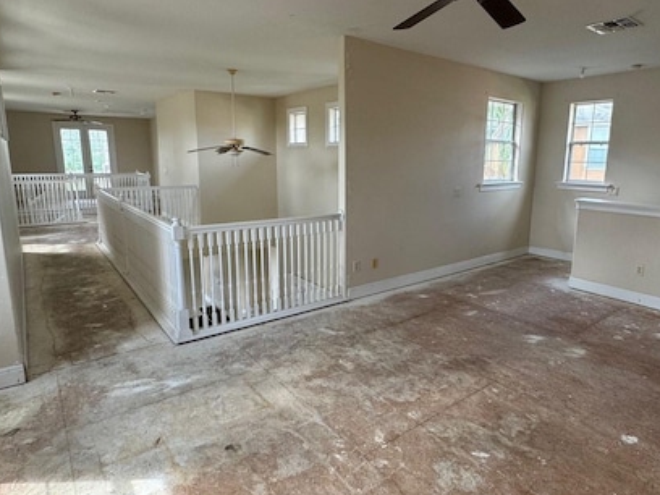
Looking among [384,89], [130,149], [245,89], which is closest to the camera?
[384,89]

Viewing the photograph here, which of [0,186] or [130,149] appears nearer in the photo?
[0,186]

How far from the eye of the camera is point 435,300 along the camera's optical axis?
4.41m

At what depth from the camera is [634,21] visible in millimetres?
3159

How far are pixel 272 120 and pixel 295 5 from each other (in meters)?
5.35

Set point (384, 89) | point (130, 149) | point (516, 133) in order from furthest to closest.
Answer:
1. point (130, 149)
2. point (516, 133)
3. point (384, 89)

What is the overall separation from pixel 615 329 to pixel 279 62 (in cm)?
476

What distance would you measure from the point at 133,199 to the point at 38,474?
5991 mm

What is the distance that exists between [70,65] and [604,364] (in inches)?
270

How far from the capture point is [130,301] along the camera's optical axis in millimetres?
4580

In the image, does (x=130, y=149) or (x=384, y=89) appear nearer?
(x=384, y=89)

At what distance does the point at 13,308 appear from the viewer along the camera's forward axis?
294 cm

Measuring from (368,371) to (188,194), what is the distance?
19.9 feet

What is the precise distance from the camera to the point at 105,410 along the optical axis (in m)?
2.66

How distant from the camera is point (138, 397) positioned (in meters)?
2.78

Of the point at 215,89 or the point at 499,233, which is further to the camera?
the point at 215,89

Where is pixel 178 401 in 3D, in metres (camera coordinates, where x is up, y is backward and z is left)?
(-0.95, -2.70, 0.92)

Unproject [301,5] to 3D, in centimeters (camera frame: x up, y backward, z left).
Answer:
(190, -315, 20)

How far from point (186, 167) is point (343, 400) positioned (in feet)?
22.3

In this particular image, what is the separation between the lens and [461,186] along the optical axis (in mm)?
5297

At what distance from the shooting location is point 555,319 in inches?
149

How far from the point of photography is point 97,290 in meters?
4.99

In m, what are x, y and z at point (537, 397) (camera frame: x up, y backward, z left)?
(-0.97, -2.57, -1.36)
